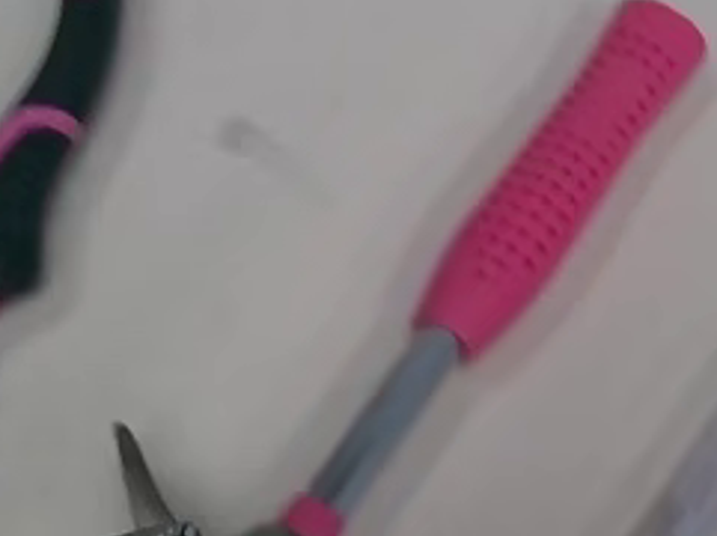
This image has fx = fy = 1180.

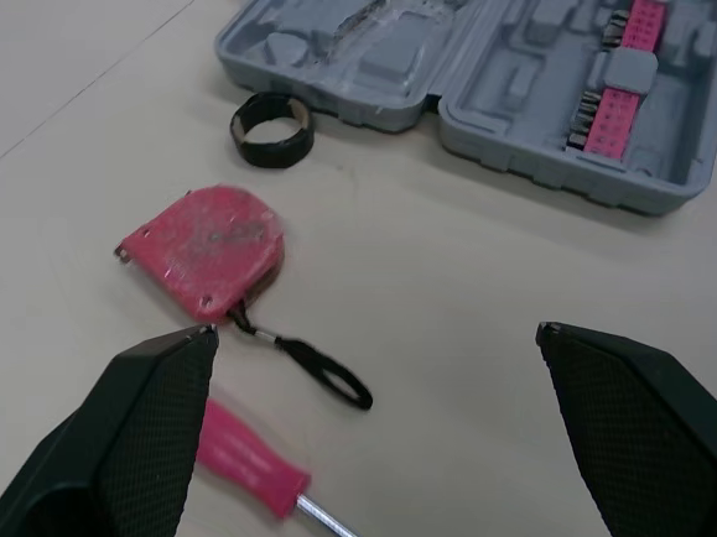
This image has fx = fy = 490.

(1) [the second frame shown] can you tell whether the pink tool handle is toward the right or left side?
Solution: left
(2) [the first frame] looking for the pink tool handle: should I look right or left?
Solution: right
